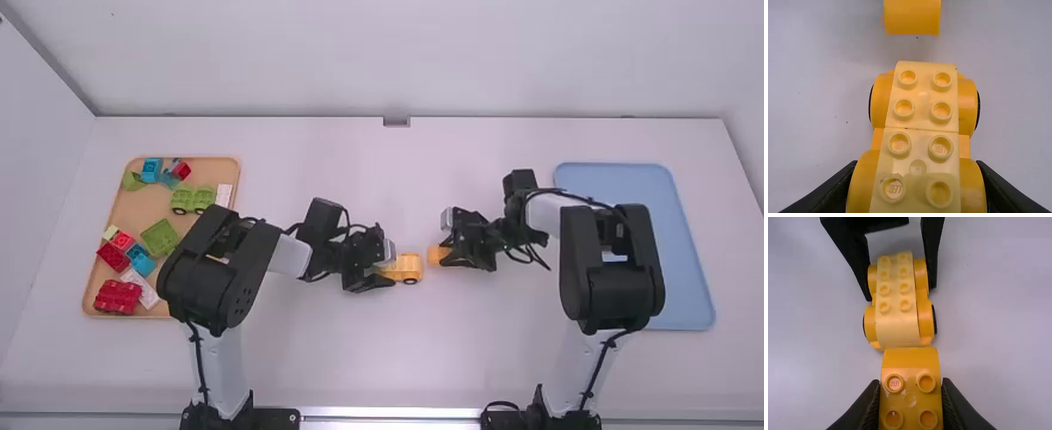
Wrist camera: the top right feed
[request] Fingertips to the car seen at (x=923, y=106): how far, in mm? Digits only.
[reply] 39
